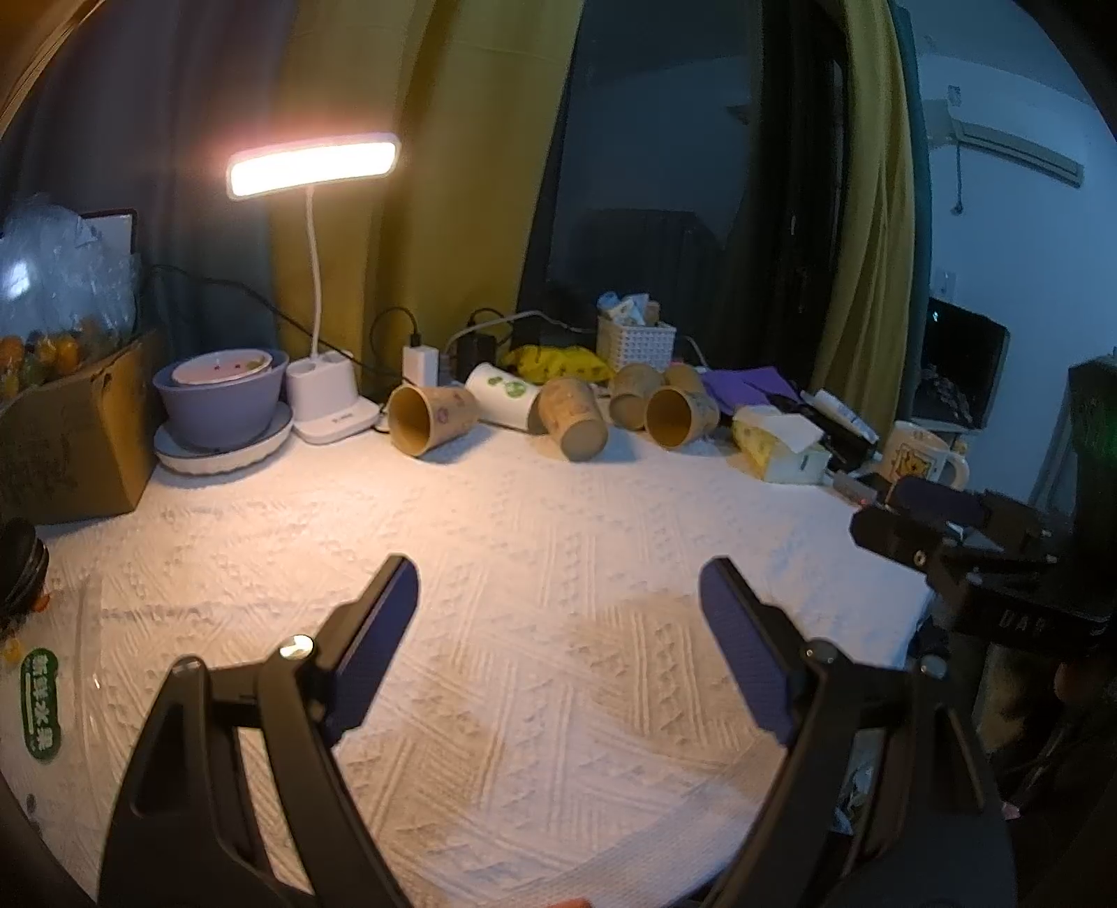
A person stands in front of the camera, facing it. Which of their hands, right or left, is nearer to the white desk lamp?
Right
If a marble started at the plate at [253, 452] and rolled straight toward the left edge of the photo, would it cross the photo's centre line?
No
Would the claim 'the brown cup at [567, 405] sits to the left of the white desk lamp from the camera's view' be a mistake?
Yes
